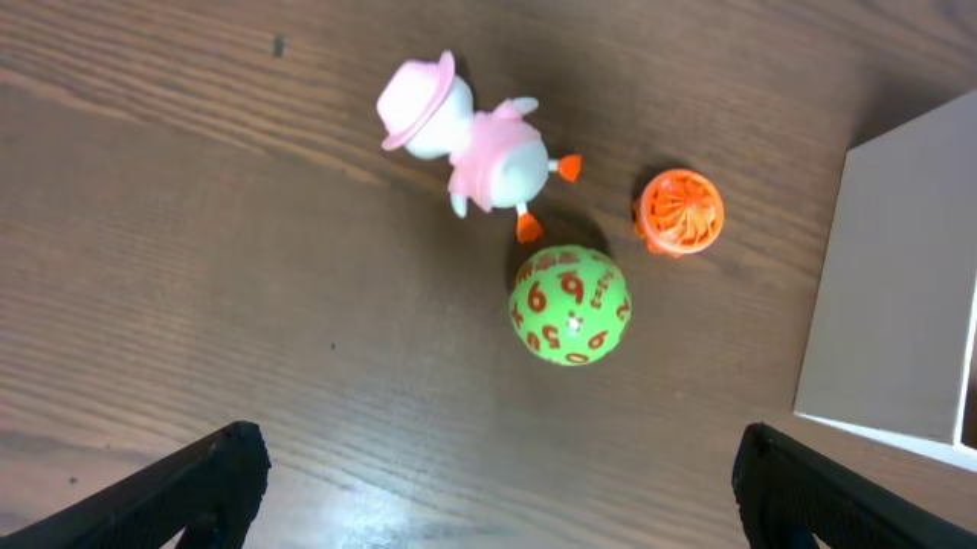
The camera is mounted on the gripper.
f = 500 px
Estimate the orange toy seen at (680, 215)'s position minus the fingertip point, component-wise along the camera axes x right, y down, z forward, in cm. 11.4, -7.0, 20.3
What are the components, in cm, of the vector that starts at the fingertips and ends at the green ball? Use camera axes x right, y down, z forward. 4.0, -2.2, 15.1
